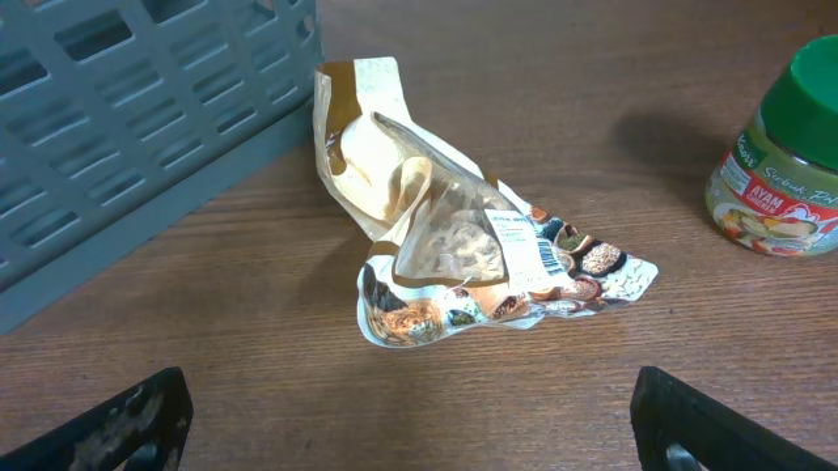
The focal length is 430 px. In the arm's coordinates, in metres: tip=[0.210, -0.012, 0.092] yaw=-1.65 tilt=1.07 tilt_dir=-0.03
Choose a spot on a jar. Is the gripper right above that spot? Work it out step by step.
Jar: at (773, 187)
Where the gripper would land: (439, 463)
Gap right in the picture ≈ 0.157 m
Gap up in the picture ≈ 0.104 m
Picture right, in the arm's axes = (cos(yaw), sin(yaw)) = (cos(-1.65), sin(-1.65)) = (-0.079, -0.997)
Picture up, in the arm's axes = (-sin(yaw), cos(yaw)) = (0.997, -0.079)
Move = gap right × picture right + gap up × picture up = 0.157 × (-0.079, -0.997) + 0.104 × (0.997, -0.079) = (0.091, -0.165) m
New position = tip + move = (0.210, -0.012) + (0.091, -0.165) = (0.301, -0.177) m
Length of the move = √(0.091² + (-0.165)²) = 0.188 m
Lined up (within 0.02 m)? 0.188 ≥ 0.02, so no
